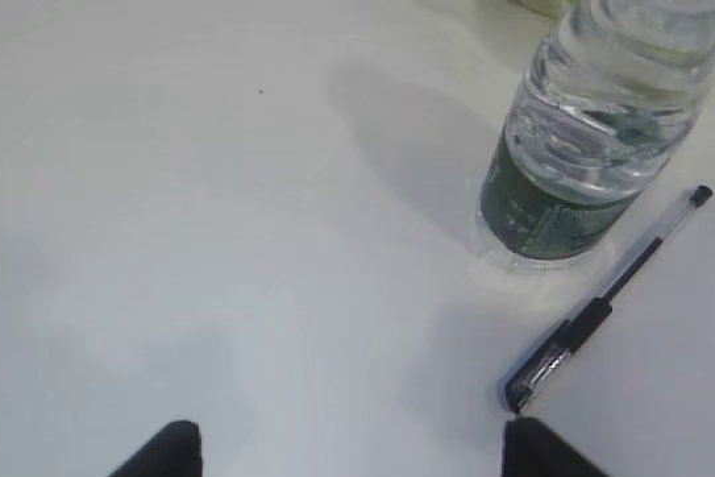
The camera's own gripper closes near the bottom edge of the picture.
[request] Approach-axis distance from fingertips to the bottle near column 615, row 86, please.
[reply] 10.4 centimeters
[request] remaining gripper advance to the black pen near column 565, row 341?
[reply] 17.2 centimeters
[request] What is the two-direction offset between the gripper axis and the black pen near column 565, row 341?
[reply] 10.1 centimeters right, 5.5 centimeters down
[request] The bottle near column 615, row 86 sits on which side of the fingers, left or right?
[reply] right
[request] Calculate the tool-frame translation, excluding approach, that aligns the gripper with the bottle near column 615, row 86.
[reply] 8.0 centimeters right, 6.1 centimeters up
